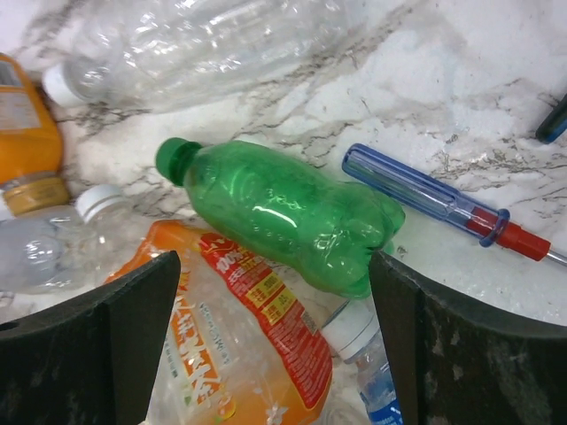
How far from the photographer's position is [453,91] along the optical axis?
0.670 ft

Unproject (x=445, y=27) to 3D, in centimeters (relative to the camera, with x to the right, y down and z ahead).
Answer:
(9.4, -11.1, 20.3)

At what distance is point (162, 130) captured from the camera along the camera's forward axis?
10.20 inches

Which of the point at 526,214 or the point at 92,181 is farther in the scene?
the point at 92,181

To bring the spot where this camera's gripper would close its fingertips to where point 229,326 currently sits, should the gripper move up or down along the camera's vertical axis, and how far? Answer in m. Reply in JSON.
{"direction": "down", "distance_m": 0.045}

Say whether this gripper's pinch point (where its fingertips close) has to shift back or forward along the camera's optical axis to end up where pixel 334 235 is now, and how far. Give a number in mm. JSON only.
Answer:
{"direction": "forward", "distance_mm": 26}

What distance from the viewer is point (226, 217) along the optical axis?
0.667 ft

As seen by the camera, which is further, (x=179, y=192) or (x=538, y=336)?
(x=179, y=192)

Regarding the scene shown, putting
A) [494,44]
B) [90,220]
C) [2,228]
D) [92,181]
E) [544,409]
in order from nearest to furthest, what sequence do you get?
1. [544,409]
2. [494,44]
3. [90,220]
4. [2,228]
5. [92,181]

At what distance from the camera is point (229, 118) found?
0.800ft

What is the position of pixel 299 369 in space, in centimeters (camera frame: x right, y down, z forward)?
(0.7, 8.0, 17.9)

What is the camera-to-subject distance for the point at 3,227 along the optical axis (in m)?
0.246

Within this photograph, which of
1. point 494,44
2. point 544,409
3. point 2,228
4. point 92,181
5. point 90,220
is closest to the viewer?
point 544,409

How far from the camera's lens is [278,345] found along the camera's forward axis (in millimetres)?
183

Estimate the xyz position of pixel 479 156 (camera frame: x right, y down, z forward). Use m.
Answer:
(0.114, -0.035, 0.203)

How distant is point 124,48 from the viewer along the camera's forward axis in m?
0.222

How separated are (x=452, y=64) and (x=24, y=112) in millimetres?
296

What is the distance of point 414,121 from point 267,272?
127 mm

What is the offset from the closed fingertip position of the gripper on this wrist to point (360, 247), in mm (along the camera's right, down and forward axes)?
(42, -4, 19)

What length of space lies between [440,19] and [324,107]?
0.276ft

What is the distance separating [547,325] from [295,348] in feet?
0.432

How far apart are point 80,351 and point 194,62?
0.718 ft

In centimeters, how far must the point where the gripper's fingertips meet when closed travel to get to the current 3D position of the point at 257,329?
6.2

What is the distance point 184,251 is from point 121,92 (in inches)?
5.42

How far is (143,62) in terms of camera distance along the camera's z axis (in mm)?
238

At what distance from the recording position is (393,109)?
0.214 metres

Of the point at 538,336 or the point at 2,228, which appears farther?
the point at 2,228
